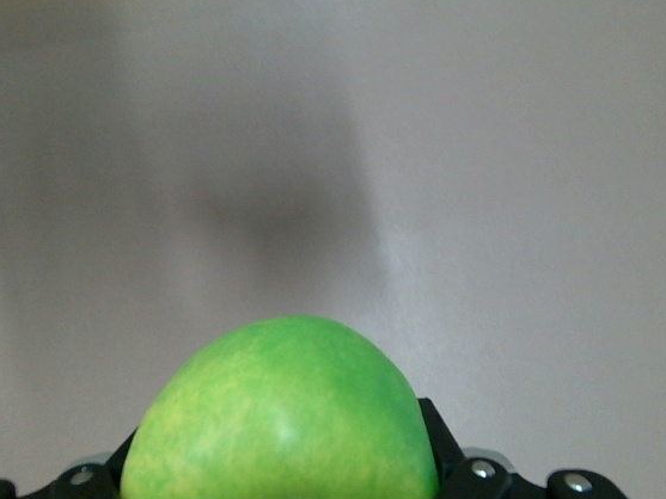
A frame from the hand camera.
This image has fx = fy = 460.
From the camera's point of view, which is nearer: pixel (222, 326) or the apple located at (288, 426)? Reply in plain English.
The apple located at (288, 426), I think.
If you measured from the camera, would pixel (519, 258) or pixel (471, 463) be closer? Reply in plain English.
Pixel (471, 463), I think.
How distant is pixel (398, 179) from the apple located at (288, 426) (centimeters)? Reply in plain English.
25.1 cm or so.
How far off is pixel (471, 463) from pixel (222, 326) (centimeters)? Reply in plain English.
It comes to 24.6 cm.
